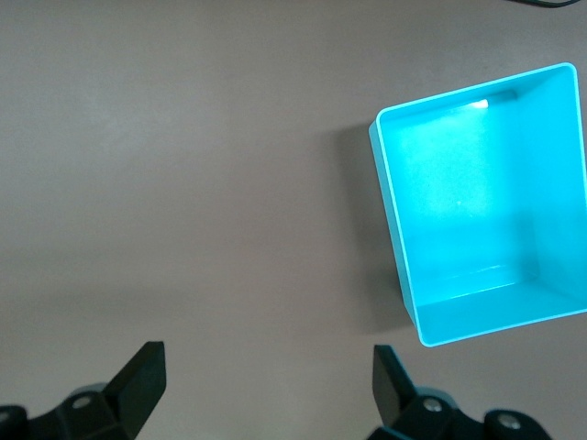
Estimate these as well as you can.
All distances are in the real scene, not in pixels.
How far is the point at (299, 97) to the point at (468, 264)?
36.6 cm
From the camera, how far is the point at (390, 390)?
11.9 cm
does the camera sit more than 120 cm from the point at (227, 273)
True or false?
false
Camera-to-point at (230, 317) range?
57.4 cm
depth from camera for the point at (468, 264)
55.6 cm
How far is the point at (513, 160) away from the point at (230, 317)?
49.9 cm
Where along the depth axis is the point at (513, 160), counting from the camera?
52.8 cm
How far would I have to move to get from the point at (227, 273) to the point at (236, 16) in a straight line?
37.9 cm
